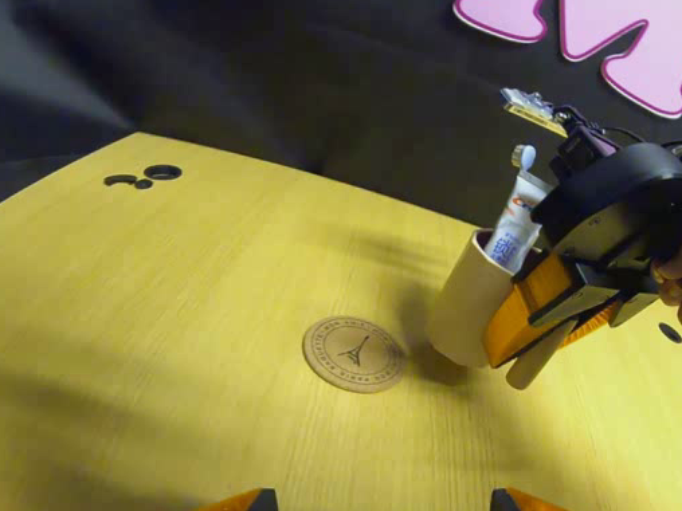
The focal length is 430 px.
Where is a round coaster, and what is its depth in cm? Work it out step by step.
Pixel: (353, 350)
Edge pixels: (304, 342), (403, 366)
Apparent size = √((403 - 304)² + (366 - 342)²) = 102 px
Physical size ≈ 8.6 cm
Distance from the camera = focal length × physical size / apparent size = 430 × 8.6 / 102 = 36.3 cm
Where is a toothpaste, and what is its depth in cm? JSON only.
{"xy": [514, 234], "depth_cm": 30.4}
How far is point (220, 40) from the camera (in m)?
0.41
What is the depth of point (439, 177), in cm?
58.4
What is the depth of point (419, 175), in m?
0.58
